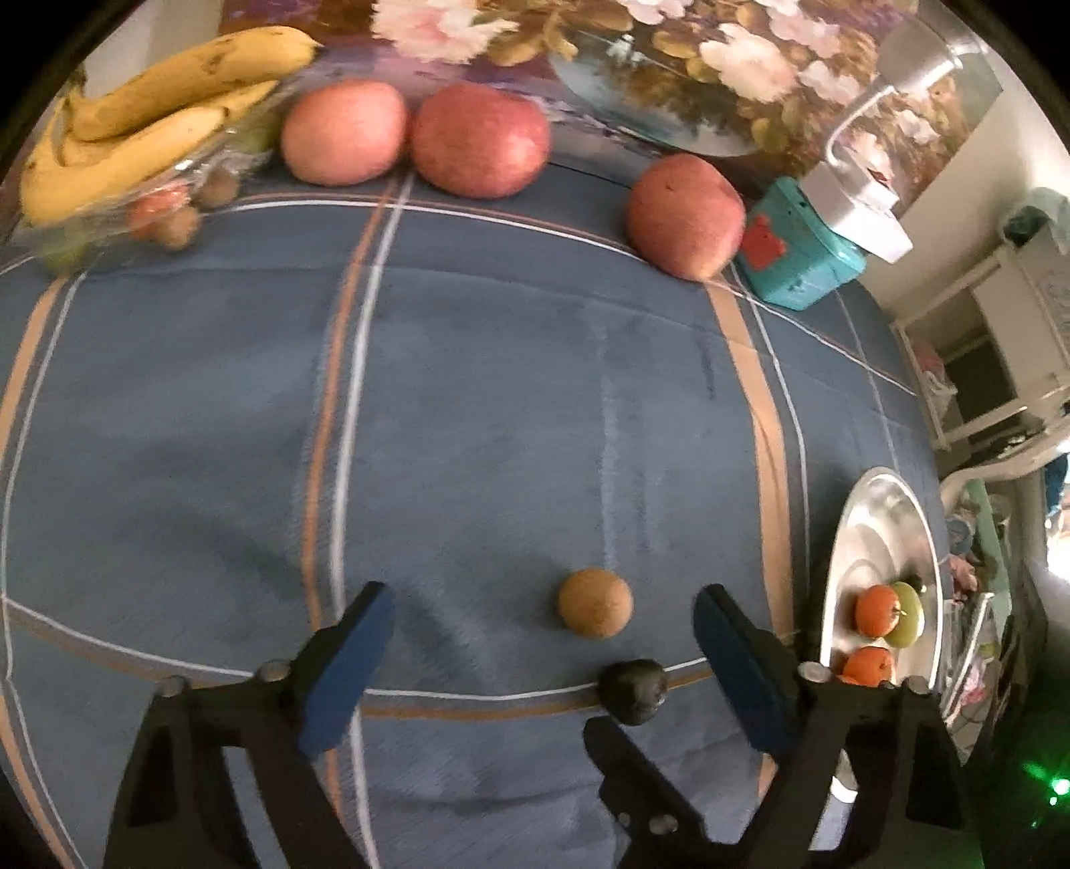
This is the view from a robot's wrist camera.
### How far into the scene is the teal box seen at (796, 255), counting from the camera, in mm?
212 millimetres

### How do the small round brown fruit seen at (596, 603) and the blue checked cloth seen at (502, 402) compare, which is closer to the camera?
the small round brown fruit

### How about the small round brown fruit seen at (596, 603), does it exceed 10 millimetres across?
yes

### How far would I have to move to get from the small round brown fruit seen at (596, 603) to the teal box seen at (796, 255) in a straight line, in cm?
25.9 centimetres

